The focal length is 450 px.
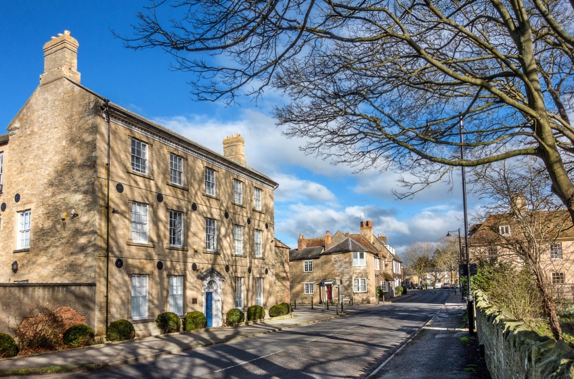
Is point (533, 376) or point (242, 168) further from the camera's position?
point (242, 168)

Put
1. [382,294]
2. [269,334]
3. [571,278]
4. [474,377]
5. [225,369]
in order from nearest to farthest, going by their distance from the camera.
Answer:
[474,377] < [225,369] < [269,334] < [571,278] < [382,294]

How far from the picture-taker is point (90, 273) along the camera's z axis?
62.6ft

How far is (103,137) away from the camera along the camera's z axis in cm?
2048

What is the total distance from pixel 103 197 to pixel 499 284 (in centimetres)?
1664

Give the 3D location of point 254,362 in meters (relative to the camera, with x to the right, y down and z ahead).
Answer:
(-0.99, 5.32, 13.98)

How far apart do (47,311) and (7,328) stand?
4.85 ft

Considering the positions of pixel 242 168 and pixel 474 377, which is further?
pixel 242 168

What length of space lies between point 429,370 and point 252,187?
22712mm

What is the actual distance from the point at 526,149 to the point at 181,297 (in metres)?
20.4

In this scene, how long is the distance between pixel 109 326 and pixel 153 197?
6.64m

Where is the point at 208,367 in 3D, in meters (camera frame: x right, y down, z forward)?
(-2.33, 5.28, 13.53)

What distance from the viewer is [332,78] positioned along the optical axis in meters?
8.44

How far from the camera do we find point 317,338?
1973cm

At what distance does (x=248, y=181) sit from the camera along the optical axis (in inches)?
1287

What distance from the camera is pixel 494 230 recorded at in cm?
1898

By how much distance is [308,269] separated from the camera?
2266 inches

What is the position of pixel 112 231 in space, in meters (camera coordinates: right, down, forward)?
(-7.76, 1.85, 20.17)

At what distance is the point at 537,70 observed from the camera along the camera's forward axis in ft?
24.2

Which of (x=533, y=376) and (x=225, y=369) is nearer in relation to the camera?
(x=533, y=376)

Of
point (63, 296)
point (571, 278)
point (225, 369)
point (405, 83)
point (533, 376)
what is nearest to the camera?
point (533, 376)

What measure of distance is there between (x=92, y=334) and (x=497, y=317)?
15635mm

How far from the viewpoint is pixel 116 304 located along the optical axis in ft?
65.2
